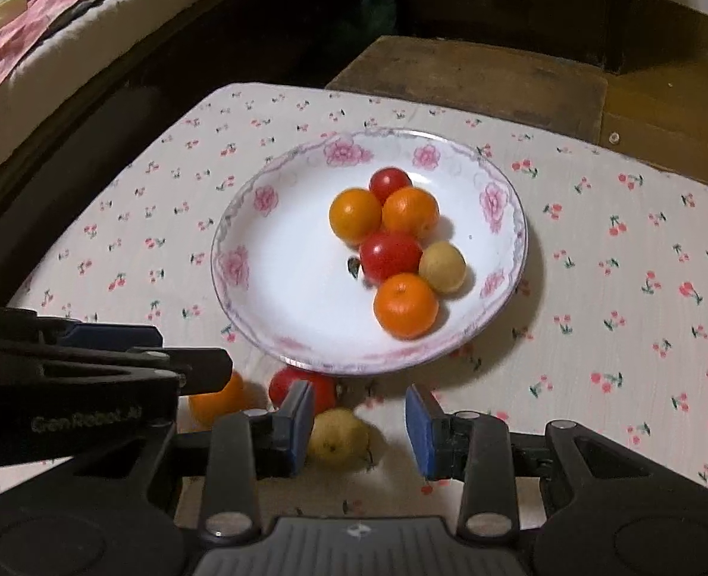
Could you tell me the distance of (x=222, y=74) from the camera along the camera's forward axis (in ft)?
1.730

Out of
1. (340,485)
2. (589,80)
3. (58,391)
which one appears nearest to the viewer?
(58,391)

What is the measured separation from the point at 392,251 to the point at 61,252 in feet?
0.971

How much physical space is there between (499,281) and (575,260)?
7.2 centimetres

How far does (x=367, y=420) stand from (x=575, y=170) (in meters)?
0.228

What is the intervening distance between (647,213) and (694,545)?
0.933ft

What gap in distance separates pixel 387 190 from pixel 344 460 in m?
0.166

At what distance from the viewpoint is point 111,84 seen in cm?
38.7

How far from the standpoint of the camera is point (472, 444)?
0.084 m

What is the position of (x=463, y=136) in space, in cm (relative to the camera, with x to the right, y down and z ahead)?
(8.5, -11.7, 32.3)

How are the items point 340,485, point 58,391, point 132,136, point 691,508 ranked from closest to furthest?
point 691,508
point 58,391
point 340,485
point 132,136

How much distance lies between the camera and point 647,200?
264 mm

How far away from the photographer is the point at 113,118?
1.293ft

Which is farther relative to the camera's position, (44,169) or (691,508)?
(44,169)

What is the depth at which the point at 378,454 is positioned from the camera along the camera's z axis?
0.212 meters

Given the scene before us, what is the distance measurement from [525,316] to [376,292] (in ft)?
0.285

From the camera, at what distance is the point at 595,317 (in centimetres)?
23.0

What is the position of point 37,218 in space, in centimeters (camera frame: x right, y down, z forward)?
(-30.1, -6.6, 34.0)

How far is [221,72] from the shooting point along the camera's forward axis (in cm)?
52.1

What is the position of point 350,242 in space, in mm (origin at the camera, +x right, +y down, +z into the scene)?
(-2, -28, 269)

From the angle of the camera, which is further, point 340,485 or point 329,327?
point 329,327

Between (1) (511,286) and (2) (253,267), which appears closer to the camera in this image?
(1) (511,286)

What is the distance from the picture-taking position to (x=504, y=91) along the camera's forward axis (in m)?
0.385
